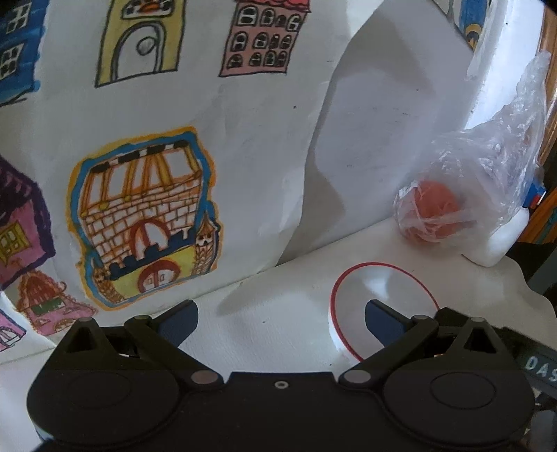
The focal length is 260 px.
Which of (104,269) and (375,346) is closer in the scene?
(104,269)

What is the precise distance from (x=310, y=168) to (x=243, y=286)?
9.5 cm

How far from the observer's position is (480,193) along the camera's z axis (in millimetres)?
194

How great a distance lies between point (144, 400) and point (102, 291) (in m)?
0.100

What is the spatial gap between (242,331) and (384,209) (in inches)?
7.92

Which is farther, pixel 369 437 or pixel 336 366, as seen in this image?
pixel 336 366

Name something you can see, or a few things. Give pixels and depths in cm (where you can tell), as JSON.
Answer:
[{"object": "small white bowl", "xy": [390, 289]}, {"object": "white table", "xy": [279, 334], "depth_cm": 16.8}]

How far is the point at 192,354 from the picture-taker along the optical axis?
5.68 inches

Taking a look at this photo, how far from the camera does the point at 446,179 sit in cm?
21.9

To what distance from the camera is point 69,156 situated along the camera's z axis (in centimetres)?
7.1

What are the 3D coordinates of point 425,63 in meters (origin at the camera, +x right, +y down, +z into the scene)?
(0.118, -0.145, 0.152)

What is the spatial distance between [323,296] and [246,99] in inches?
5.88

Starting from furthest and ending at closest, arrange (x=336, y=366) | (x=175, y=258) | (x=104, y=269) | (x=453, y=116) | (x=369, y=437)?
(x=453, y=116) → (x=336, y=366) → (x=175, y=258) → (x=104, y=269) → (x=369, y=437)

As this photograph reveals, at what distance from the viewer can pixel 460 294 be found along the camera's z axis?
22.5 cm

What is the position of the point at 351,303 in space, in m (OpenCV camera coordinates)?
(0.055, 0.049, 0.196)

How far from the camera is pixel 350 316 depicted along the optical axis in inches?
7.41

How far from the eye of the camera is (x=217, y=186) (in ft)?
0.421

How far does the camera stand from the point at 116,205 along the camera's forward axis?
9.8cm
